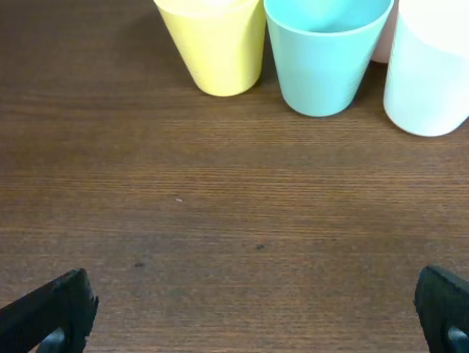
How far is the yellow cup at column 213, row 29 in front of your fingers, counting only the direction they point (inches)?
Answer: 6.3 inches
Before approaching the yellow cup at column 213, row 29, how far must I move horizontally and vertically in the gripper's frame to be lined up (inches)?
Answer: Left 1.1 inches / up 2.2 inches
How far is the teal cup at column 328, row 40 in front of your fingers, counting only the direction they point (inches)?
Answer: 5.0 inches
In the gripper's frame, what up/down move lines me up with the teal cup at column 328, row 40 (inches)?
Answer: Up 2.1 inches
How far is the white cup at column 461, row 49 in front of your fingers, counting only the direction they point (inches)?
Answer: 4.9 inches
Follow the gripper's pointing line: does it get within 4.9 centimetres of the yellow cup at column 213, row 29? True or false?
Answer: False
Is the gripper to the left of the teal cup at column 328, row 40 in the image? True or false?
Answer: True
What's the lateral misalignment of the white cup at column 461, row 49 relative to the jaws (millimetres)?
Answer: Right 111 millimetres
